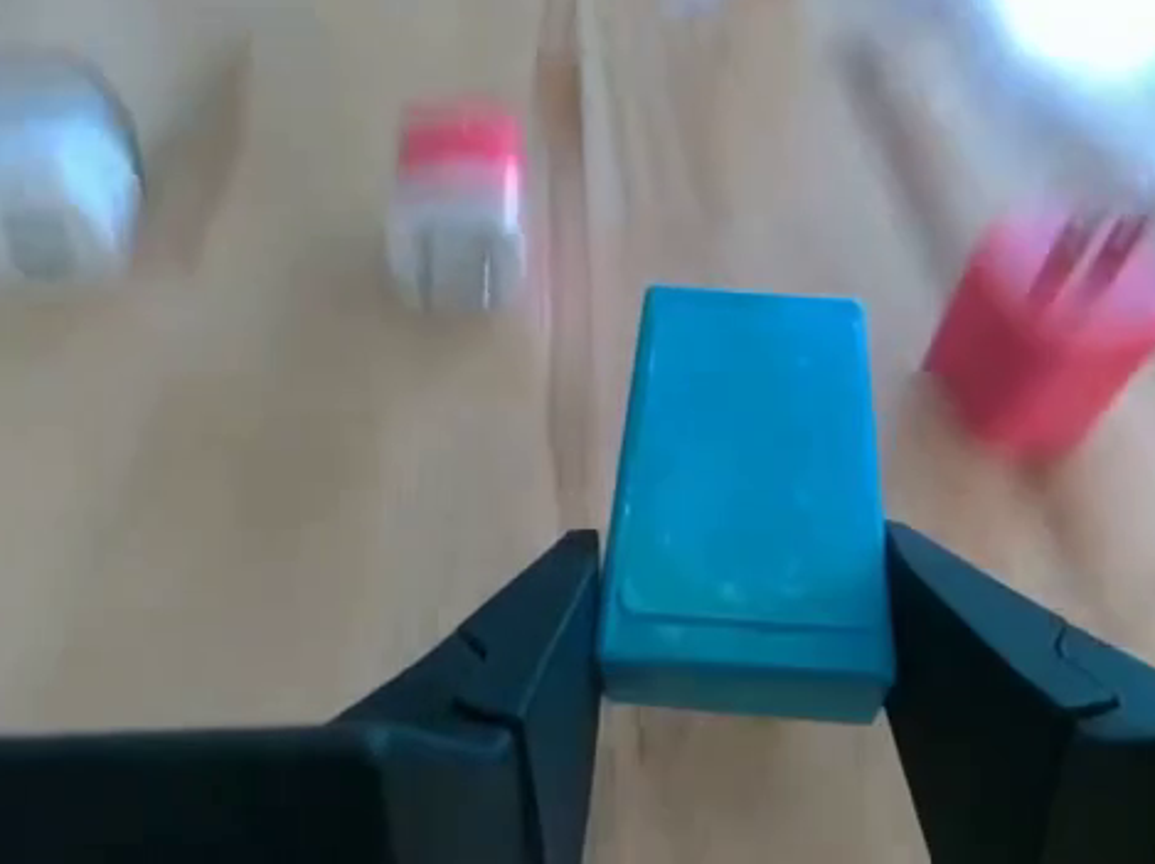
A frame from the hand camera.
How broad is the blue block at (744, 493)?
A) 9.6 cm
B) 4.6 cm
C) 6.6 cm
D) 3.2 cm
D
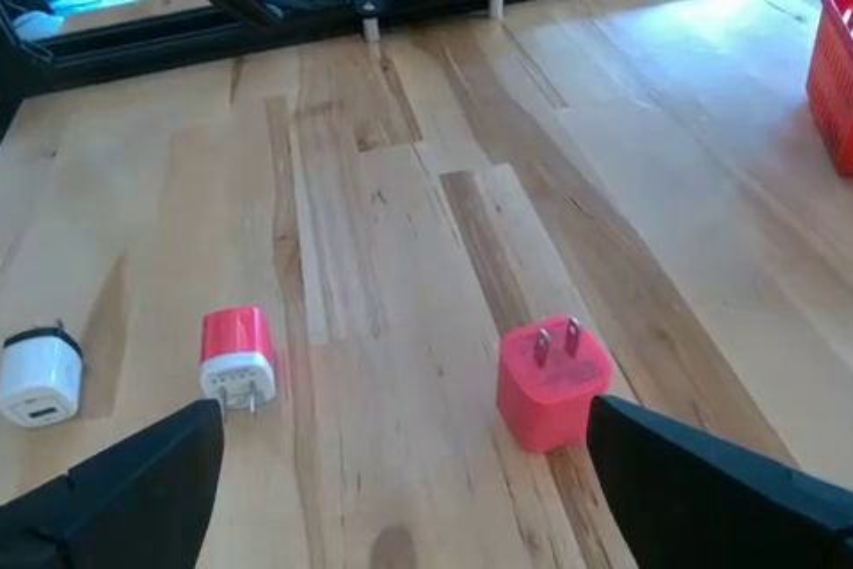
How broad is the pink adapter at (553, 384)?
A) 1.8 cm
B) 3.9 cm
B
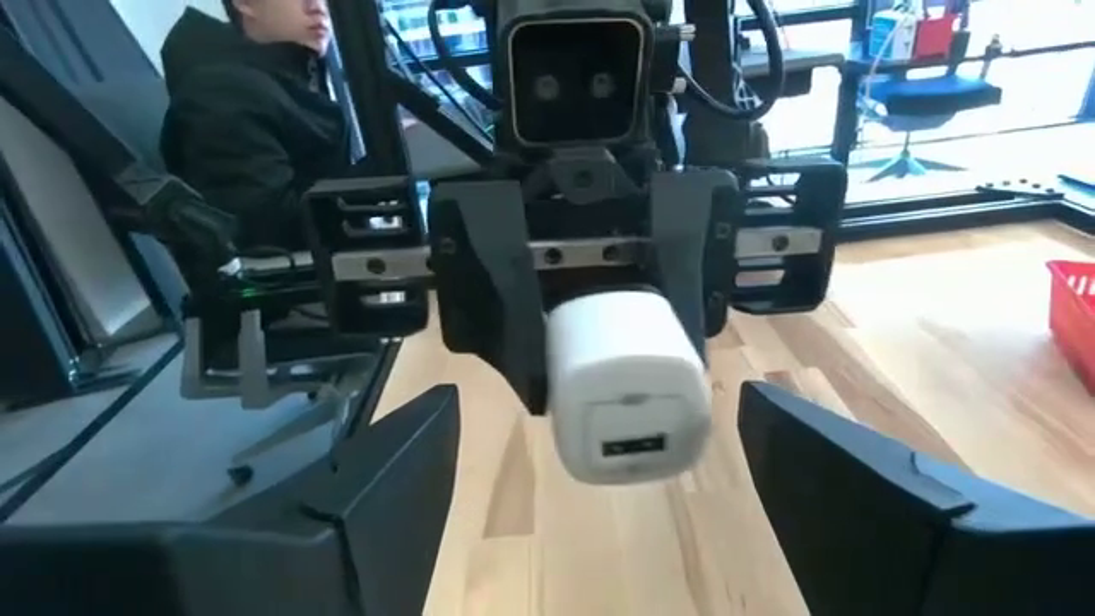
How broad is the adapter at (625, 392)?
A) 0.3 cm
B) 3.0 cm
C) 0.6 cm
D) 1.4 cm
B
